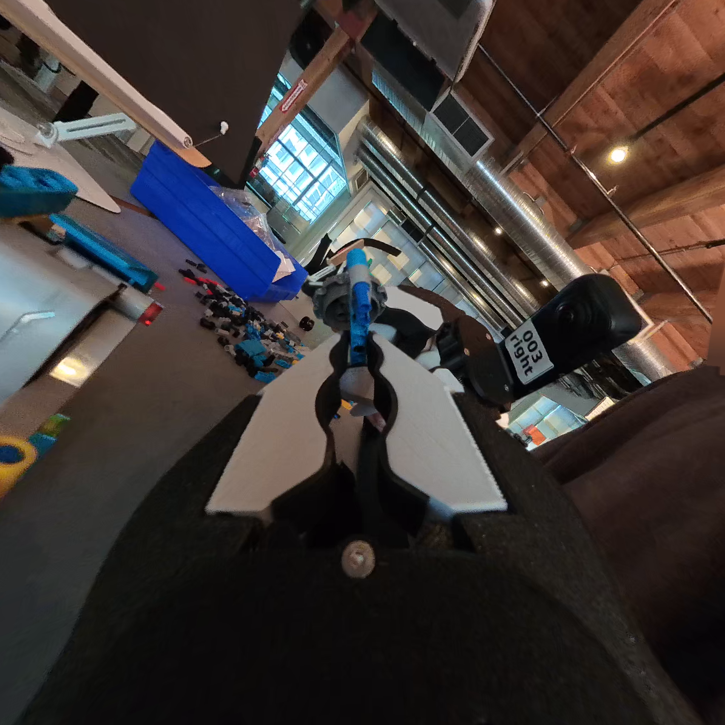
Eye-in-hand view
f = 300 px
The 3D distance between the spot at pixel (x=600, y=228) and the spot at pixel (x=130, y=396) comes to 435.8 centimetres.
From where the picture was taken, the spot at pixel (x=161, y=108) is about 35.1 centimetres away.
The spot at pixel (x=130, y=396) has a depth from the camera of 20.7 centimetres.
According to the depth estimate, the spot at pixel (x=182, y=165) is 49.2 centimetres from the camera.
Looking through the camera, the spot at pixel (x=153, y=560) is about 5.5 centimetres away.
